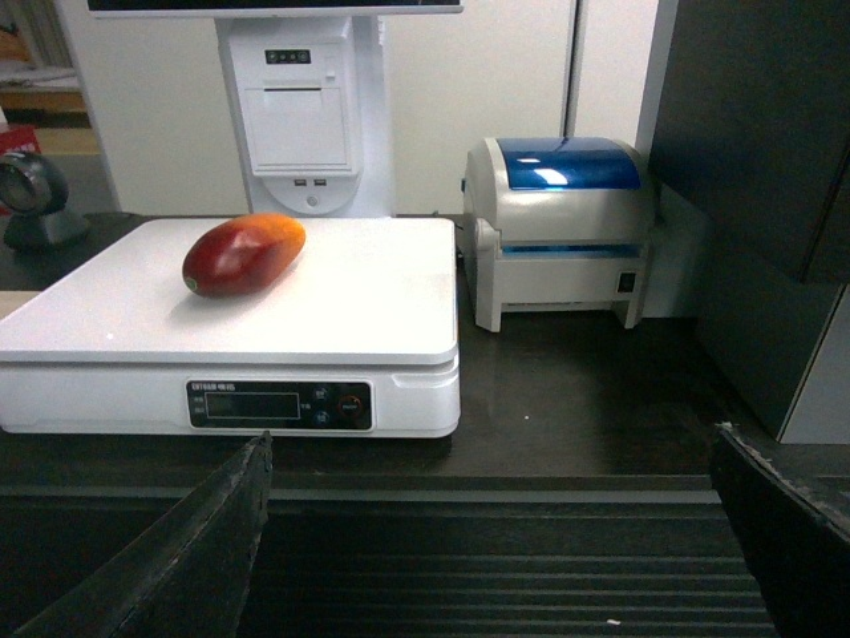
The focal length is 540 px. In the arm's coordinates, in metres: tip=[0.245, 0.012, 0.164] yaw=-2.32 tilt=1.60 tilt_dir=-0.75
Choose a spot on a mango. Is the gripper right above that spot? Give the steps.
Mango: pixel (243, 254)
Spot straight below the gripper: below the image
Gap right in the image ≈ -0.161 m
Gap up in the image ≈ 0.312 m
Image right, in the arm's axes = (cos(yaw), sin(yaw)) = (cos(-2.32), sin(-2.32)) = (-0.681, -0.732)
Image up, in the arm's axes = (-sin(yaw), cos(yaw)) = (0.732, -0.681)
Move = gap right × image right + gap up × image up = -0.161 × (-0.681, -0.732) + 0.312 × (0.732, -0.681) = (0.338, -0.095) m
Goal = tip + move = (0.245, 0.012) + (0.338, -0.095) = (0.583, -0.083) m
Length of the move = √(0.338² + (-0.095)²) = 0.351 m
Lined up (within 0.02 m)? 0.351 ≥ 0.02, so no
